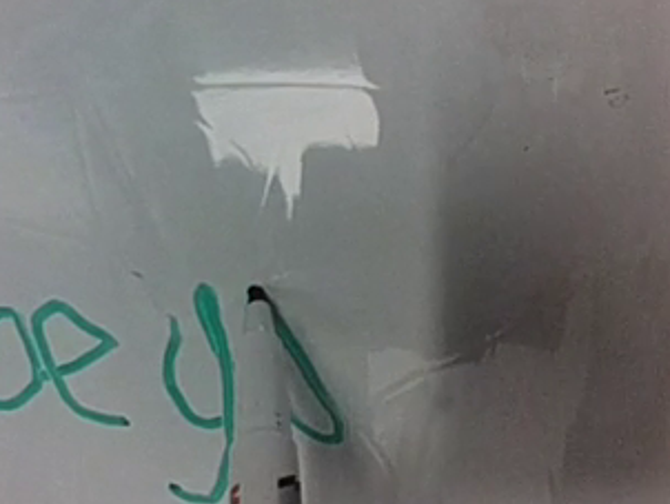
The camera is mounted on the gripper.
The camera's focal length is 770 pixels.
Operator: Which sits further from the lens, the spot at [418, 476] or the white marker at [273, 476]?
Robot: spot at [418, 476]
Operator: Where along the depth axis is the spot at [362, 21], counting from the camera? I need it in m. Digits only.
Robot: 0.117
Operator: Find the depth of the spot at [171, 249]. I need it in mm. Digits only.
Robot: 136
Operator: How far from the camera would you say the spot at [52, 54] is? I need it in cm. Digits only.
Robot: 12.5
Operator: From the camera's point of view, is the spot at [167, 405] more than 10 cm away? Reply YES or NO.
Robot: YES
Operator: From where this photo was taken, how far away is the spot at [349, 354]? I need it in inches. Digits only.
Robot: 5.4
